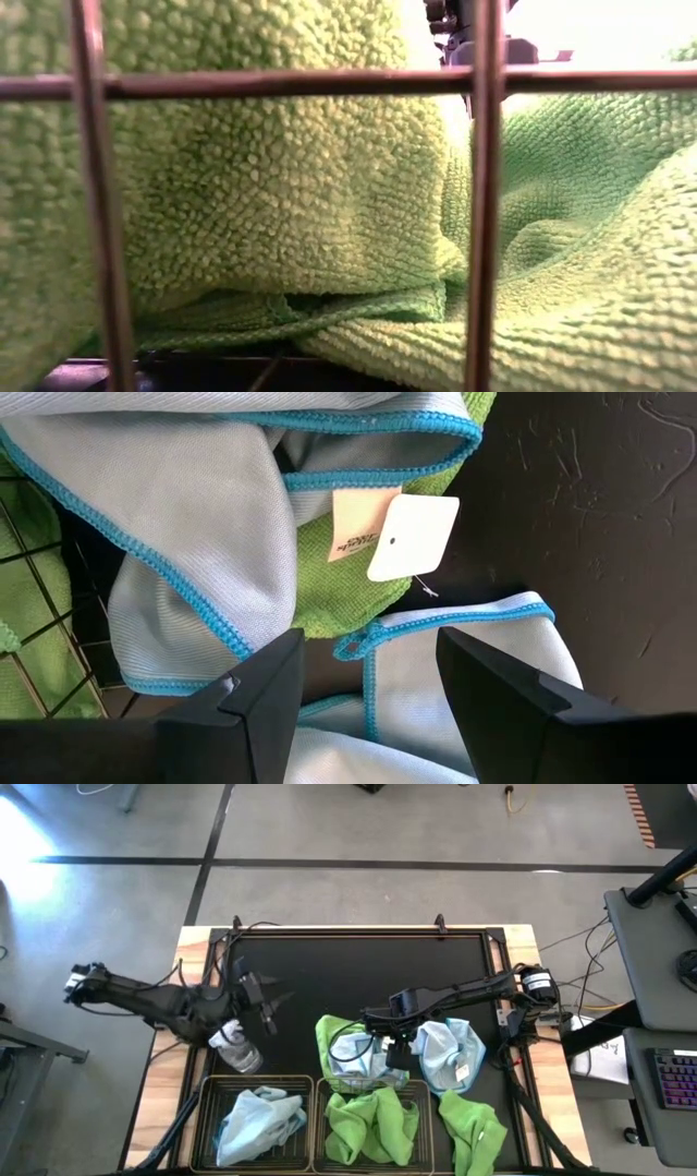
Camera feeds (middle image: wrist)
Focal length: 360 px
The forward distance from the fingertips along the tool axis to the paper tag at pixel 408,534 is 42 millimeters.
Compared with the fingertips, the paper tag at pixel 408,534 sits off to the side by 14 millimeters to the right.
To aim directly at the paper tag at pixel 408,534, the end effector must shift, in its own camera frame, up.
